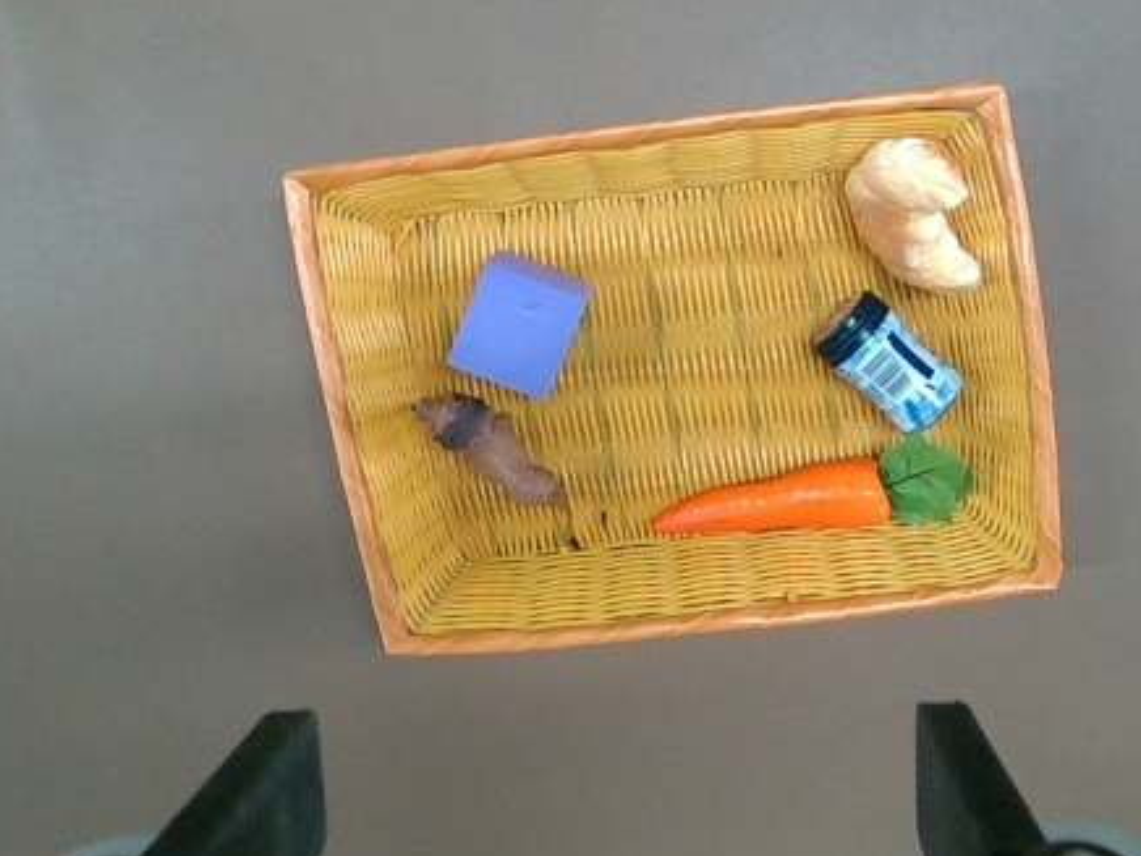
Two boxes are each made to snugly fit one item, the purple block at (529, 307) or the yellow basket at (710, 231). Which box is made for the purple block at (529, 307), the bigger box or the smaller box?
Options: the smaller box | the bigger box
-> the smaller box
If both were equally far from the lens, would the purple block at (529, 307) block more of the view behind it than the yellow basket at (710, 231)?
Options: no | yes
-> no
